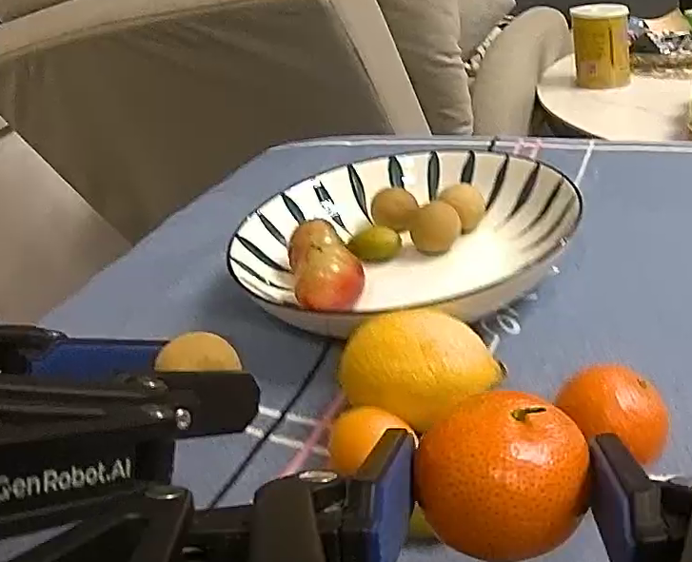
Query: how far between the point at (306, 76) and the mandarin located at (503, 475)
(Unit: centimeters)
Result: approx. 58.8 cm
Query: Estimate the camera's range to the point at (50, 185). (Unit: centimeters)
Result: approx. 134.0 cm
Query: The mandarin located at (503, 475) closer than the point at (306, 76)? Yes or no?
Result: yes
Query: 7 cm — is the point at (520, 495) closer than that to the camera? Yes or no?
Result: no
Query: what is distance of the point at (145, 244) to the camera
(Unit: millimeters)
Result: approx. 485 mm
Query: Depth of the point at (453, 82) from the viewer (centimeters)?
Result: approx. 78.6 cm
